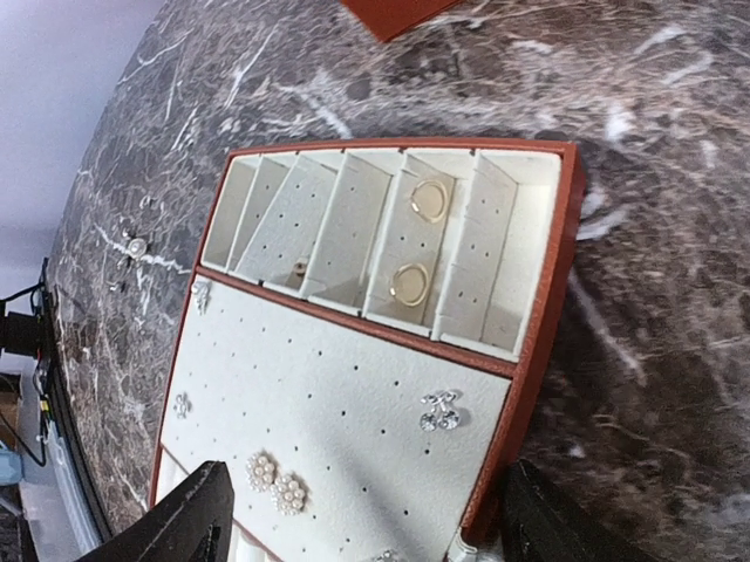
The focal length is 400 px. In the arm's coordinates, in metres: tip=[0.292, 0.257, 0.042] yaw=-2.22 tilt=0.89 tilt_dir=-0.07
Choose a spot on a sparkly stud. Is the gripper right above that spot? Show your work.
Sparkly stud: pixel (261, 471)
Where the gripper would land: (383, 479)
Gap right in the image ≈ -0.051 m
Gap up in the image ≈ -0.005 m
Image right, in the arm's axes = (cos(yaw), sin(yaw)) = (cos(-2.22), sin(-2.22)) = (-0.605, -0.797)
Image up, in the arm's axes = (-sin(yaw), cos(yaw)) = (0.797, -0.605)
Move = gap right × image right + gap up × image up = -0.051 × (-0.605, -0.797) + (-0.005) × (0.797, -0.605) = (0.027, 0.044) m
Target = tip + move = (0.292, 0.257) + (0.027, 0.044) = (0.319, 0.301) m
Length of the move = √(0.027² + 0.044²) = 0.052 m
Lined up (within 0.02 m)? 0.052 ≥ 0.02, so no
